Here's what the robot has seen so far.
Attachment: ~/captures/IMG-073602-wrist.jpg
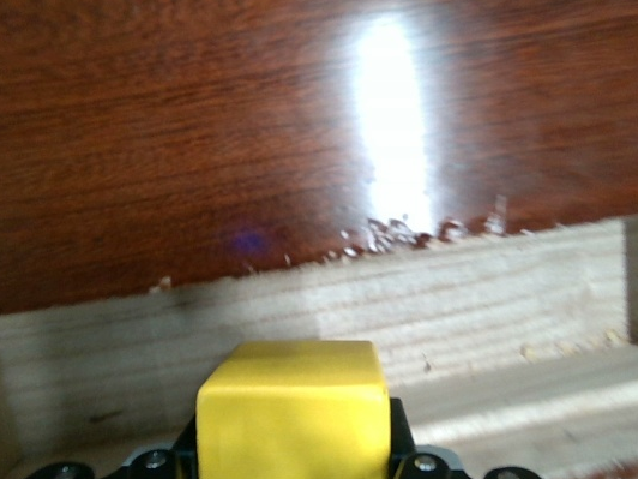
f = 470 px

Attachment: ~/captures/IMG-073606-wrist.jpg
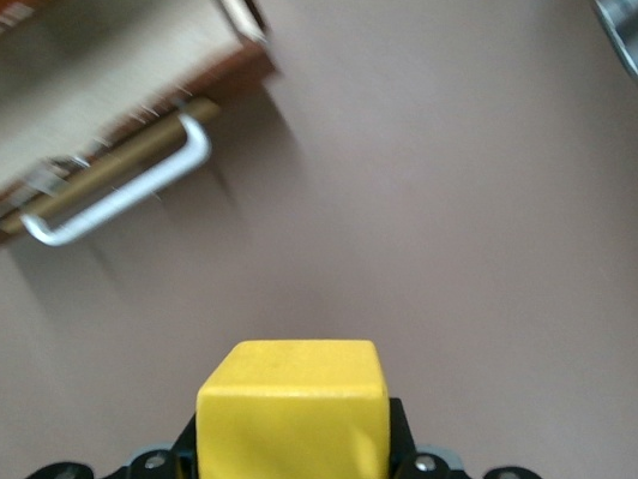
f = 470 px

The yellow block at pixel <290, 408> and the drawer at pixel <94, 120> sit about 37.7 cm from each other.
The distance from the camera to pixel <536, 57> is 49.1 cm.
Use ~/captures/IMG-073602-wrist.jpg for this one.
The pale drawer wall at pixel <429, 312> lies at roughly 21.2 cm from the camera.
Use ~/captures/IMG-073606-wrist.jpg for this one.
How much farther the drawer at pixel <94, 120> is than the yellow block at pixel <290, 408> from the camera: 29.3 cm.
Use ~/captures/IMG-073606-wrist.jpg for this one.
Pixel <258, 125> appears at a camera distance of 52.3 cm.
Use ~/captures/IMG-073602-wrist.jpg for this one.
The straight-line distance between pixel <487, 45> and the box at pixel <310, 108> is 5.0 cm.
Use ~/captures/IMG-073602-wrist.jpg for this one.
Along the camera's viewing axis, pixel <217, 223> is 11.7 cm out.
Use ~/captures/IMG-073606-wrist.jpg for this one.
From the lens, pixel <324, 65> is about 51.4 cm away.
